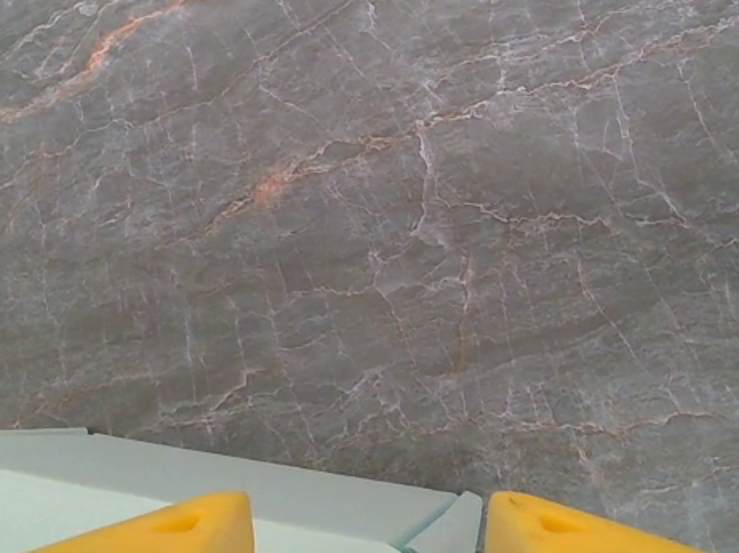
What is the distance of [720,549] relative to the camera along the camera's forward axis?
0.18 meters

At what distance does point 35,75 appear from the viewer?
0.956 feet

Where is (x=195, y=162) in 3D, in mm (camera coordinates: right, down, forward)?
(-72, -47, 258)

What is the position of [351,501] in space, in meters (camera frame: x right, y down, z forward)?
(-0.005, 0.056, 0.154)

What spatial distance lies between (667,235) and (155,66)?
0.718 feet

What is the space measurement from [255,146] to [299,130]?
0.02 meters

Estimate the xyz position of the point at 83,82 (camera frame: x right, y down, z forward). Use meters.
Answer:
(-0.130, -0.088, 0.283)

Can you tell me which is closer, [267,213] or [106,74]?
[267,213]

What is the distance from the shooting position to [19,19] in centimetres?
30.2

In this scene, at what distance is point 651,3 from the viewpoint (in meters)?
0.22

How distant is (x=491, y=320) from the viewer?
0.700 feet

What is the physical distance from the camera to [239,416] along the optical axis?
0.750 ft

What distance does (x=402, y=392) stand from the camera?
215 mm

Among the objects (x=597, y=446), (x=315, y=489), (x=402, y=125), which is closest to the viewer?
(x=315, y=489)

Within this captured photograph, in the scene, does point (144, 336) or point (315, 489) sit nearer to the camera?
point (315, 489)

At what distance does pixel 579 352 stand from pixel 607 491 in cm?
4.4

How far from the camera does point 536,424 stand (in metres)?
0.20

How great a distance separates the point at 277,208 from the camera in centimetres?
24.4

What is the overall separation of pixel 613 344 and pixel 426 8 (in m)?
0.15

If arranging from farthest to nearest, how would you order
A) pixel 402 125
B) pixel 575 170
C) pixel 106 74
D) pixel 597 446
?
pixel 106 74
pixel 402 125
pixel 575 170
pixel 597 446

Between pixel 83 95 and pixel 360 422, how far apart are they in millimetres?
194

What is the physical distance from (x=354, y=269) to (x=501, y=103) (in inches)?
3.21

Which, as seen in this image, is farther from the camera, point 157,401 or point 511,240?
point 157,401
